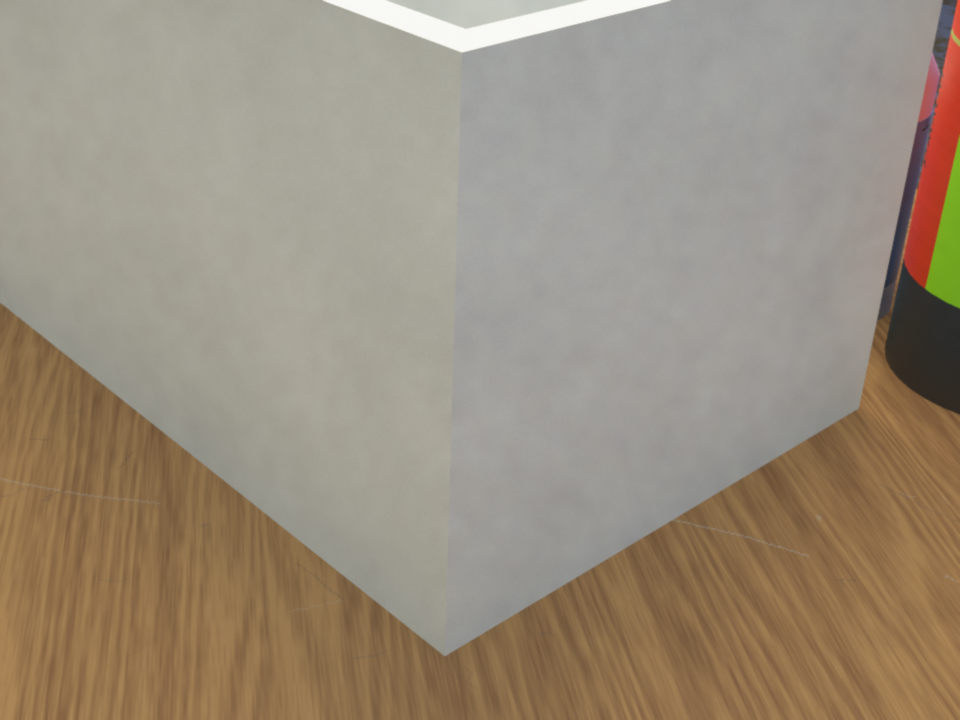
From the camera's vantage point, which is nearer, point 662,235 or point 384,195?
point 384,195

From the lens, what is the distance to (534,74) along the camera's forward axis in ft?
1.009

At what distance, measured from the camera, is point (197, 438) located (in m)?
0.447

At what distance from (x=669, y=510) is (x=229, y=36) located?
0.642 ft

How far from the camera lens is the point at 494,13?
55.2 centimetres

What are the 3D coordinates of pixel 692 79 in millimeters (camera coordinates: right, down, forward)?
(54, -72, 349)

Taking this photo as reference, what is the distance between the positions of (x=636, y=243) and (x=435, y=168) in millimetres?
74

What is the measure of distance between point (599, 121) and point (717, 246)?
7.4 cm

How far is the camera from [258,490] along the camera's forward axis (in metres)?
0.426

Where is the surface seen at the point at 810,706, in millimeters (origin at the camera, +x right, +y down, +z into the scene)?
(88, 92, 363)

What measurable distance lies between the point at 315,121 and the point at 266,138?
0.080ft

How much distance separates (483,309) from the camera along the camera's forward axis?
1.075ft

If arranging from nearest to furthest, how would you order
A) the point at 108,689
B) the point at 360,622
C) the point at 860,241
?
the point at 108,689 → the point at 360,622 → the point at 860,241

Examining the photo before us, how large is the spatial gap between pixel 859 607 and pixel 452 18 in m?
0.303

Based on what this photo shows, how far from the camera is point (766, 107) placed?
0.377 meters

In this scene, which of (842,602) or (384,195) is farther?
(842,602)

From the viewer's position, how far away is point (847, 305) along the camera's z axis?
1.498 ft

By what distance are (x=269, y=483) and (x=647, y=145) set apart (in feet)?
0.522

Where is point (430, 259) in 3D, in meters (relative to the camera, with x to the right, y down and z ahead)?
(-0.012, -0.024, 0.321)

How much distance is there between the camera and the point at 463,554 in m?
0.362

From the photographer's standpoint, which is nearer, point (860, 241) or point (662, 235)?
point (662, 235)

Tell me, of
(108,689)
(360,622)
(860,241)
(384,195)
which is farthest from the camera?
(860,241)

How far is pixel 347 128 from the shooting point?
329 mm
